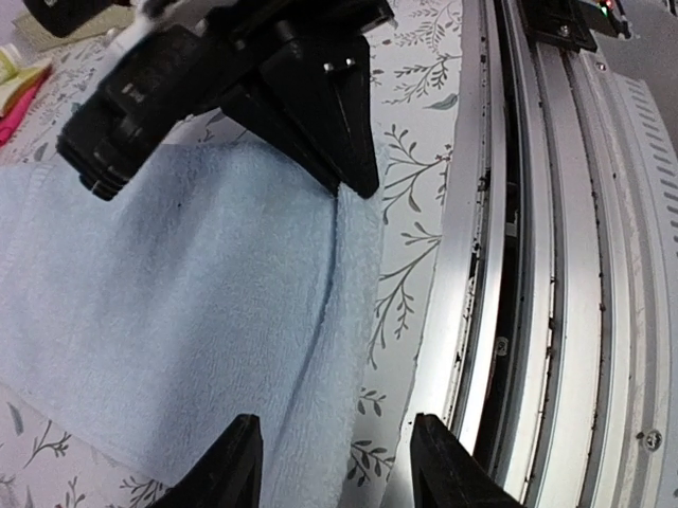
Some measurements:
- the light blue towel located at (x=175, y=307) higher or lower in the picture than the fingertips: higher
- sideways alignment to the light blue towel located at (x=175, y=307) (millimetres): 80 left
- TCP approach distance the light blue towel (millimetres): 75
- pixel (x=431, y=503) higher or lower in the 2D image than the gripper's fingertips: lower
